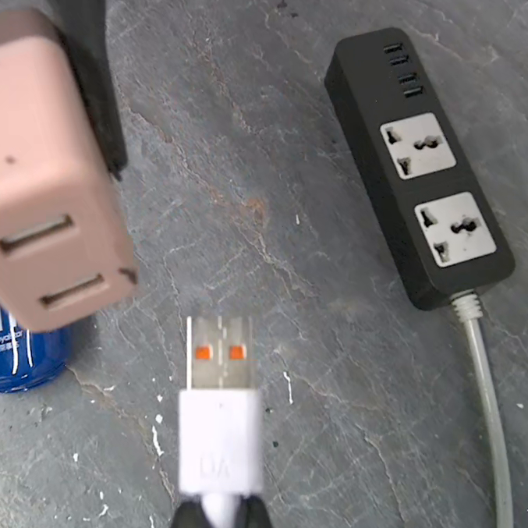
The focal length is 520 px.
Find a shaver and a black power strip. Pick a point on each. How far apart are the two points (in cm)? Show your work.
Shaver: at (7, 345), depth ~ 25.4 cm
Black power strip: at (415, 168), depth ~ 29.3 cm
Difference across the image ~ 22.9 cm
Depth difference = 29.3 - 25.4 = 3.9 cm
Total distance = sqrt(difference across the image**2 + depth difference**2) = sqrt(22.9**2 + 3.9**2) = 23.2 cm
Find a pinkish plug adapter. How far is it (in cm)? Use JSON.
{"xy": [19, 168], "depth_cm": 7.8}
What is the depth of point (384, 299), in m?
0.298
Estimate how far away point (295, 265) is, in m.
0.304
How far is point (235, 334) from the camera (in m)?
0.094
